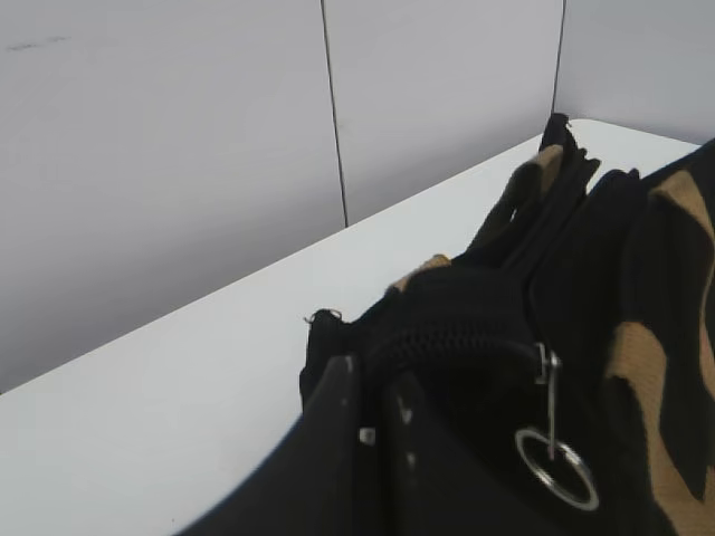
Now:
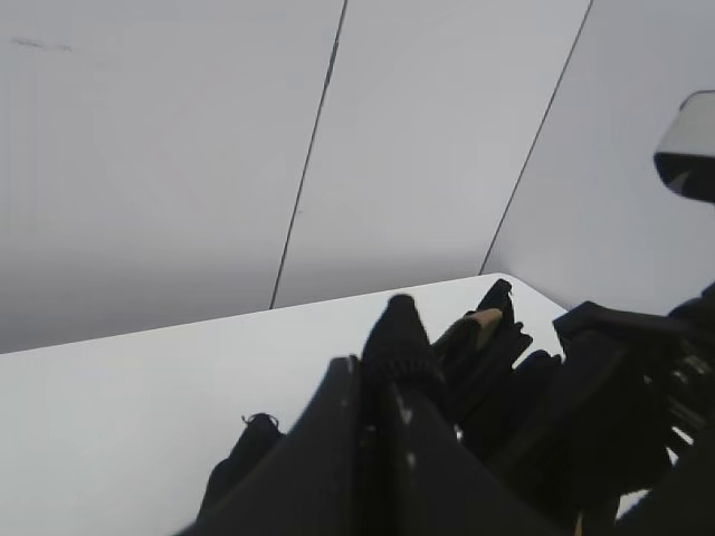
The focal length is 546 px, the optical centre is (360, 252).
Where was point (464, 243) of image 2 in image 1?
[524, 102]
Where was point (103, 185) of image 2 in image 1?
[146, 160]
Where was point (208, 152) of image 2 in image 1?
[229, 94]
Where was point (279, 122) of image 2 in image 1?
[287, 38]
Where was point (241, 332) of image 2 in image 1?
[320, 257]
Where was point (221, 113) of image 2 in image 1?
[227, 49]
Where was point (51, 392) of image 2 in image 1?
[168, 357]
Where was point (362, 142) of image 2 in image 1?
[380, 29]
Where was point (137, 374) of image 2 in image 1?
[237, 322]
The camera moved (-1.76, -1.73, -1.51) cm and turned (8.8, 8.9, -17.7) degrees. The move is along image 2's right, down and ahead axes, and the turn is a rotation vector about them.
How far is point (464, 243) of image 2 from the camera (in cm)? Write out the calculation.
Match in image 1: (524, 102)
Lens distortion: small
Without the rotation = (524, 102) rotated by (-8.8, -8.9, 17.7) degrees = (456, 232)
Parallax in y = 232 - 243 = -11 px
Pixels from centre = 232 - 252 = -20 px
Depth = (focal length · move down - pixels from centre · move ahead) / parallax = (546 · (-1.73) - (-20) · (-1.51)) / (-11) = (-944.58 - 30.2) / (-11) = -974.78 / (-11) = 88.6 cm
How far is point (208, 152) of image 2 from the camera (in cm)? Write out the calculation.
Match in image 1: (229, 94)
Lens distortion: small
Without the rotation = (229, 94) rotated by (-8.8, -8.9, 17.7) degrees = (186, 131)
Parallax in x = 186 - 208 = -22 px
Pixels from centre = 186 - 360 = -174 px
Depth = (focal length · move right - pixels from centre · move ahead) / parallax = (546 · (-1.76) - (-174) · (-1.51)) / (-22) = (-960.96 - 262.74) / (-22) = -1223.7 / (-22) = 55.6 cm
